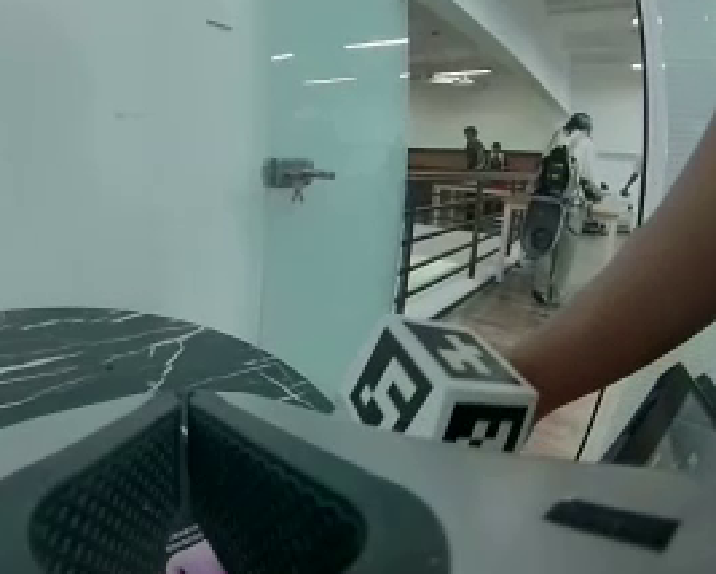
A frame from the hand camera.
How far away from the viewer does the point at (559, 103) sit? Tell me briefly. -> Close to 432cm.
Identify the one closer to the camera: the point at (124, 307) or the point at (33, 140). Tell me briefly. -> It's the point at (33, 140).
Camera-to-point at (25, 288) range? Tell me briefly. -> 65cm, roughly.
